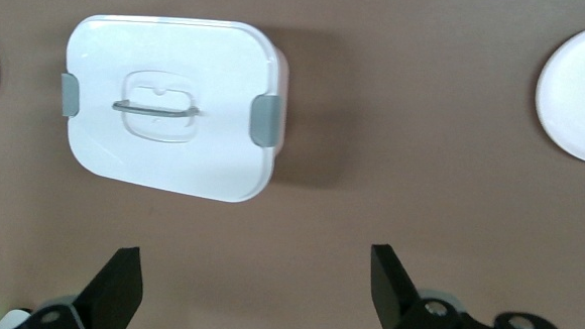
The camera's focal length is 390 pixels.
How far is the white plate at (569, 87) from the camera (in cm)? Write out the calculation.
True span ≈ 14.7 cm
Edge pixels: (568, 40), (568, 151)
Apparent span = 151 − 40 = 111 px
Distance from the camera = focal length × true span ÷ apparent span = 390 × 14.7 ÷ 111 = 51.6 cm
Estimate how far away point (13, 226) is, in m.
0.892
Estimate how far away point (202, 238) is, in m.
0.732
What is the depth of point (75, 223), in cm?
82.9
